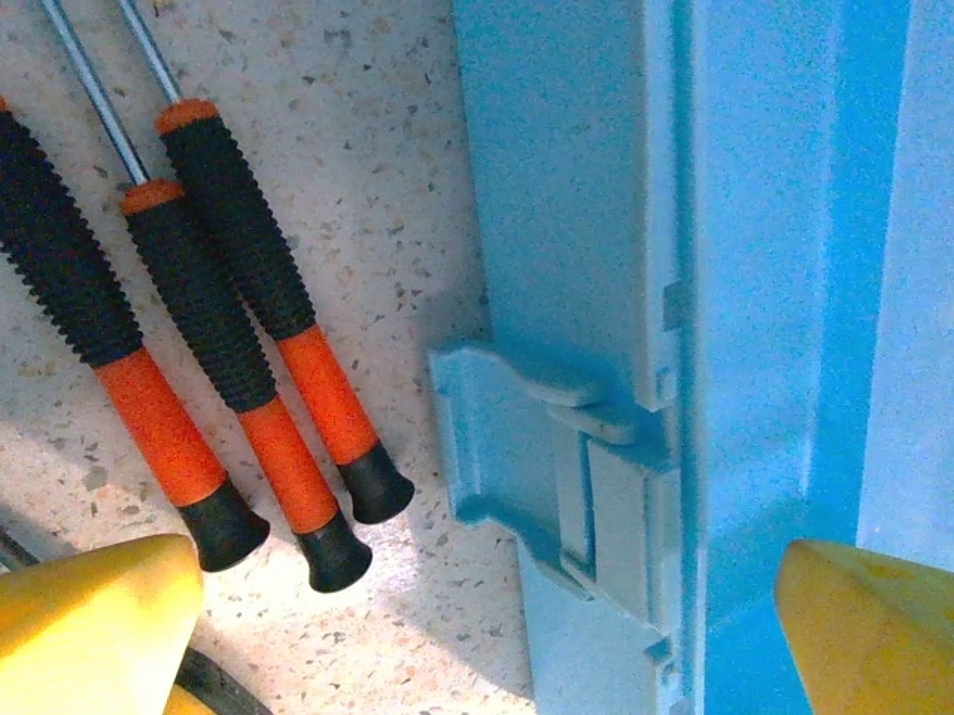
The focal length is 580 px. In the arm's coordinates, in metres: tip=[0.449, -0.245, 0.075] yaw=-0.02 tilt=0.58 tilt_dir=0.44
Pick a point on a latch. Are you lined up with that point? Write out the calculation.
Latch: at (544, 477)
Going straight down, the gripper lands at: (383, 466)
Gap right in the picture ≈ 0.024 m
Gap up in the picture ≈ 0.003 m
Picture right, in the arm's axes = (cos(yaw), sin(yaw)) = (cos(-0.02), sin(-0.02)) = (1.000, -0.020)
Picture up, in the arm's axes = (-sin(yaw), cos(yaw)) = (0.020, 1.000)
Move = gap right × picture right + gap up × picture up = 0.024 × (1.000, -0.020) + 0.003 × (0.020, 1.000) = (0.024, 0.003) m
Target = tip + move = (0.449, -0.245) + (0.024, 0.003) = (0.473, -0.242) m
Length of the move = √(0.024² + 0.003²) = 0.024 m
Lined up (within 0.02 m)? 0.024 ≥ 0.02, so no
